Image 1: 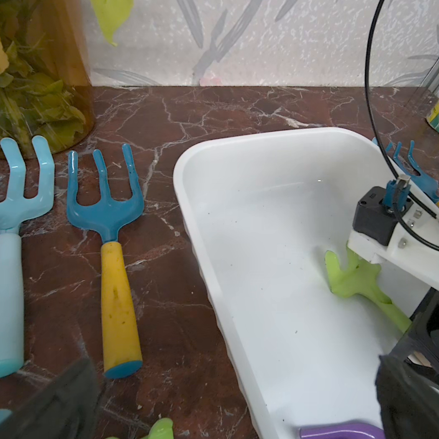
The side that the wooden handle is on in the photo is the left.
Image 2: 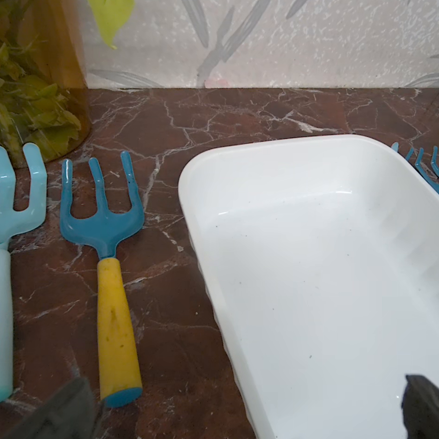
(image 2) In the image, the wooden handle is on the left.
